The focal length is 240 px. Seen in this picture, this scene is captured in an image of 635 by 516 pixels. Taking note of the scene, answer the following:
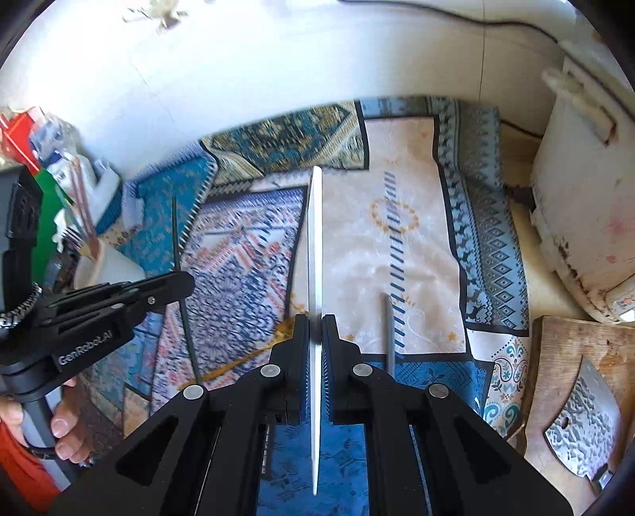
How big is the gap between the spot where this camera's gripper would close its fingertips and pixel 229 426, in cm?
8.0

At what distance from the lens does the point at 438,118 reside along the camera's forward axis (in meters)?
0.232

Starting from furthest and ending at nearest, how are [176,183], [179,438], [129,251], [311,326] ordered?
[176,183] → [129,251] → [311,326] → [179,438]

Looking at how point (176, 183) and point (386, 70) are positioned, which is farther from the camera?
point (176, 183)

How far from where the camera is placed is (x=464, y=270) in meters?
0.192

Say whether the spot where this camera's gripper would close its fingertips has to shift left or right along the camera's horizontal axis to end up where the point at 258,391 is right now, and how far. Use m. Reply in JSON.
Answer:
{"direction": "left", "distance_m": 0.017}

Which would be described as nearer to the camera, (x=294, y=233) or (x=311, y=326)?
(x=311, y=326)

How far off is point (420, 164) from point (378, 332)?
0.210 metres

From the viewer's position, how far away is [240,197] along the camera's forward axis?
0.327 m

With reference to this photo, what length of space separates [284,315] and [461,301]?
167mm

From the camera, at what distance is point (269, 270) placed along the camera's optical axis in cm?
25.8

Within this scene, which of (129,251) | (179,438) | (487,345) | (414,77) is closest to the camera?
(179,438)

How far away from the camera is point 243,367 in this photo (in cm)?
22.1

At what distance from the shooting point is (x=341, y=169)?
0.298 metres

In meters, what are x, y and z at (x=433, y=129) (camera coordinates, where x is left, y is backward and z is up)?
(-0.152, -0.242, 0.164)

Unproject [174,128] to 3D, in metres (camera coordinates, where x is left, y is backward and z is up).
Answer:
(0.227, -0.319, 0.224)

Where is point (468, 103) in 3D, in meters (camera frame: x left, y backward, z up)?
(-0.191, -0.202, 0.191)

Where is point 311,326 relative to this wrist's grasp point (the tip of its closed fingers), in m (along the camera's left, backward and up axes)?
(0.000, 0.012, 0.005)

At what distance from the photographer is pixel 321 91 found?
9.78 inches

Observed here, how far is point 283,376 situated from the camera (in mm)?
75

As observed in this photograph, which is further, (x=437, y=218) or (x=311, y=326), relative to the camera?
(x=437, y=218)

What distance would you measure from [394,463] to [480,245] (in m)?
0.239

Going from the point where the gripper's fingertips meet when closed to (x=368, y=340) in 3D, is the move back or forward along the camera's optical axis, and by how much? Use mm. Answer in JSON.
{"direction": "forward", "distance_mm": 73}

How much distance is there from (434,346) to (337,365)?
143 millimetres

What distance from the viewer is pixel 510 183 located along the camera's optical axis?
0.192 m

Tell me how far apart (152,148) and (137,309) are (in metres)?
0.404

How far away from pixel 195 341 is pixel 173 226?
18.6cm
